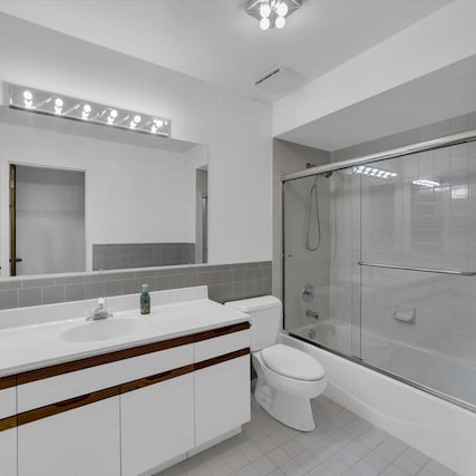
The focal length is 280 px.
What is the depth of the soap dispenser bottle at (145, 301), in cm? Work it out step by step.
Edges: (145, 283), (145, 314)
Actual size ~ 20.1 cm
Size in the image = 314 - 283 = 31 px
Depth = focal length * actual size / size in the image = 280 * 20.1 / 31 = 181.5 cm
